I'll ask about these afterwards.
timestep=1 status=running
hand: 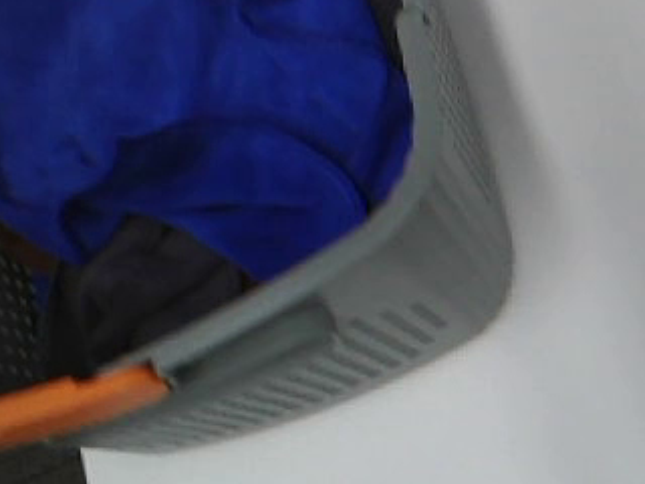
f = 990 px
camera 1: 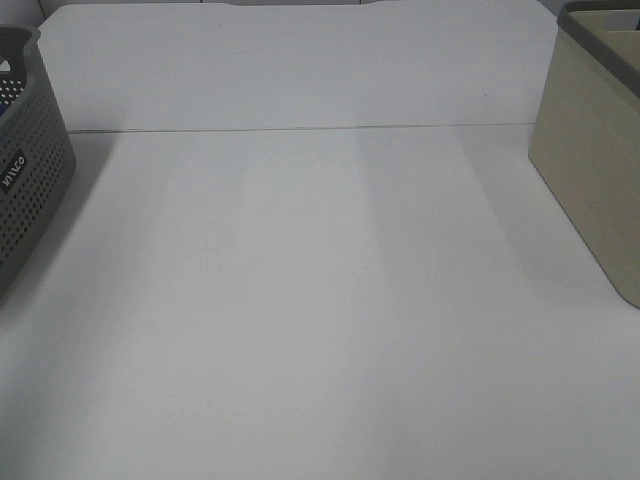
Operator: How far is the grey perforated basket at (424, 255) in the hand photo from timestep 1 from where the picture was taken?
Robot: Around 35.6 centimetres
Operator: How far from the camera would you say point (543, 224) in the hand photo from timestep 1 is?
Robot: Around 48.5 centimetres
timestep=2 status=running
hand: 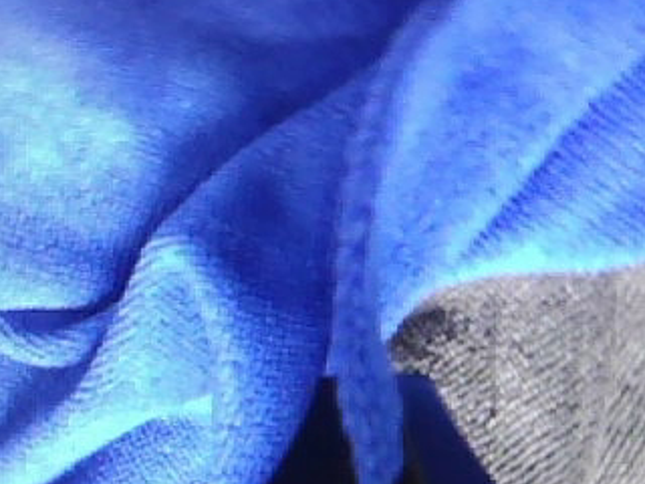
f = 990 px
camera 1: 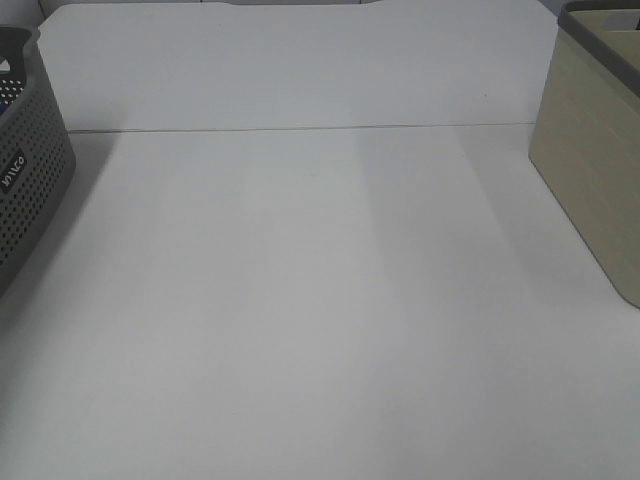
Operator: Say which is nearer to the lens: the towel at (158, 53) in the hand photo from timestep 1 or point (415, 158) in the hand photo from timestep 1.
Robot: Point (415, 158) in the hand photo from timestep 1
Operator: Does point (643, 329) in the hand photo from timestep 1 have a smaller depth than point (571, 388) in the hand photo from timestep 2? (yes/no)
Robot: No
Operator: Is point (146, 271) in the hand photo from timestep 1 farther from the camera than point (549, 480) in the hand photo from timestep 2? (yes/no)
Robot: Yes
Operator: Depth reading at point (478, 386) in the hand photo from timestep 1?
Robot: Around 47.5 centimetres
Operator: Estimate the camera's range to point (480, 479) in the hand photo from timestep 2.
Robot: Around 9.3 centimetres
